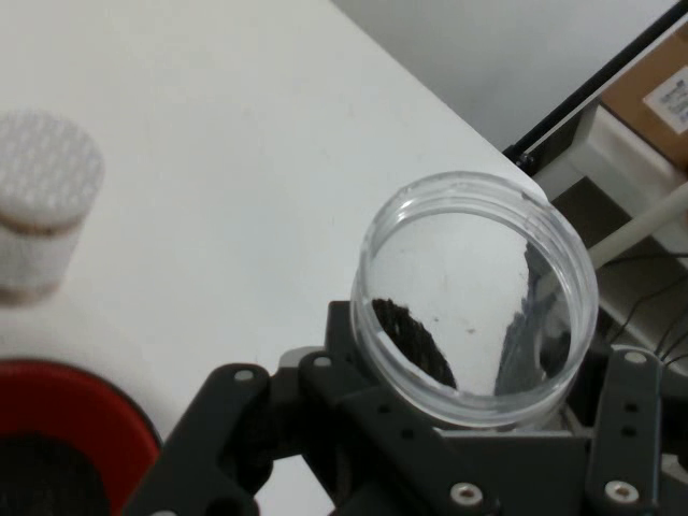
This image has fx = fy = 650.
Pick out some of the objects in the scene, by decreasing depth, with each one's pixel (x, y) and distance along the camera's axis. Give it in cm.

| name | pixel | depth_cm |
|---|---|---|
| brown cardboard box | [651, 98] | 123.7 |
| red bowl | [75, 406] | 37.0 |
| white cylindrical container | [52, 172] | 35.6 |

